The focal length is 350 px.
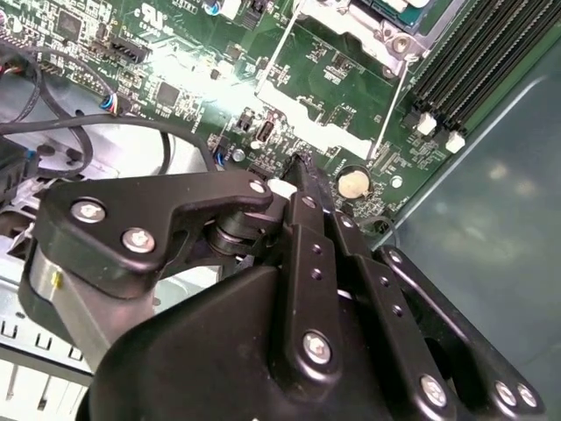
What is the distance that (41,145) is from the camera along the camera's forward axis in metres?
0.24

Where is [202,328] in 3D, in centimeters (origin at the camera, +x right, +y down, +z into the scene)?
(-1.5, 2.3, 6.7)

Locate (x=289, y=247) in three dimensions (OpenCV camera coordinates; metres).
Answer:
(0.003, 0.011, 0.096)

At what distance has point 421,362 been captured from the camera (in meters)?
0.07

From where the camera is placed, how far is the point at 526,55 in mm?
177

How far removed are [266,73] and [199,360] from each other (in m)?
0.16

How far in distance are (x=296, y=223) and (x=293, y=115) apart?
0.11 meters

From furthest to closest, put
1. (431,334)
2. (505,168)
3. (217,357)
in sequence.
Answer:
(505,168)
(431,334)
(217,357)

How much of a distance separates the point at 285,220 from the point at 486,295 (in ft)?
0.70

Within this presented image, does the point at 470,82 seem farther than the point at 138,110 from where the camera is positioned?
No

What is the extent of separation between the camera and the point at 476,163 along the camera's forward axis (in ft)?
0.65

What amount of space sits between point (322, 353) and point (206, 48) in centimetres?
17.1

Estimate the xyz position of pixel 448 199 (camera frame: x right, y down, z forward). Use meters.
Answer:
(0.103, -0.005, 0.212)

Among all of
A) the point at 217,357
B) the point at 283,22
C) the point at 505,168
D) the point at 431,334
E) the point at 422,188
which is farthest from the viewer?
the point at 422,188

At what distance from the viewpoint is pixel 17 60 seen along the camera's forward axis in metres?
0.19

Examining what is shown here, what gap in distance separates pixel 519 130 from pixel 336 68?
0.10 metres

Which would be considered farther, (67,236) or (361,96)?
(361,96)

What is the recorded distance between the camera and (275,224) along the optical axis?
0.12 meters

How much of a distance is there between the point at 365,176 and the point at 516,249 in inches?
4.69

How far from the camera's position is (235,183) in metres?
0.11

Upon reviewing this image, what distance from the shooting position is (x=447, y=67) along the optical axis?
0.18 meters

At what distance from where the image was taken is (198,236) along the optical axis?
4.40 inches

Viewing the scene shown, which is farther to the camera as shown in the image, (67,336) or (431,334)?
(431,334)
